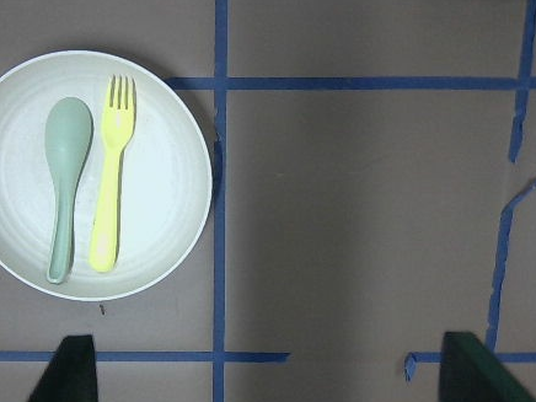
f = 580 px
does the tool need to go right to center on the pale-yellow fork seen at x=108, y=182
Answer yes or no. No.
Going 30 inches along the direction the fingers point: short of the pale-yellow fork seen at x=108, y=182 still? Answer yes or no. No.
